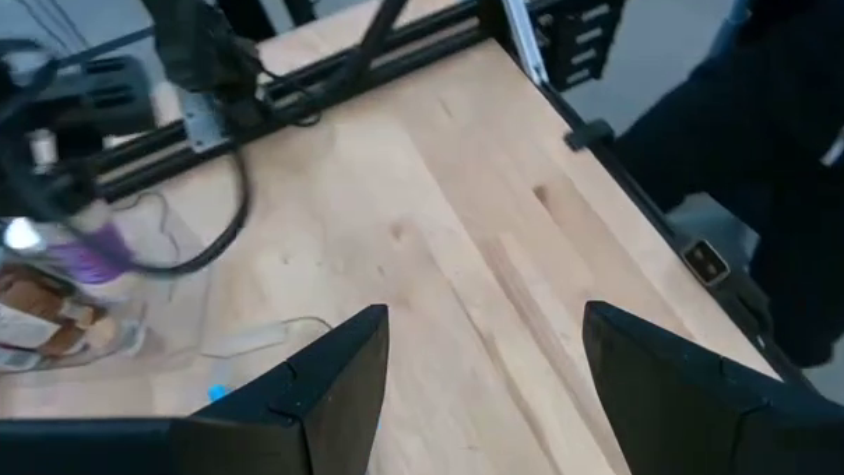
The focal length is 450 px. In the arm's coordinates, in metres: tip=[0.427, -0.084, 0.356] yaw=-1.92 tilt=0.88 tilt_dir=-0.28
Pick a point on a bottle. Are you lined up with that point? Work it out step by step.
Bottle: pixel (85, 250)
Spot straight below the gripper: (488, 453)
Gap right in the image ≈ -0.333 m
Gap up in the image ≈ 0.146 m
Image right, in the arm's axes = (cos(yaw), sin(yaw)) = (cos(-1.92), sin(-1.92)) = (-0.342, -0.940)
Image up, in the arm's axes = (-sin(yaw), cos(yaw)) = (0.940, -0.342)
Move = gap right · image right + gap up · image up = -0.333 · (-0.342, -0.940) + 0.146 · (0.940, -0.342) = (0.251, 0.263) m
New position = tip + move = (0.427, -0.084) + (0.251, 0.263) = (0.678, 0.179) m
Length of the move = √(0.251² + 0.263²) = 0.364 m
Lined up (within 0.02 m)? 0.364 ≥ 0.02, so no
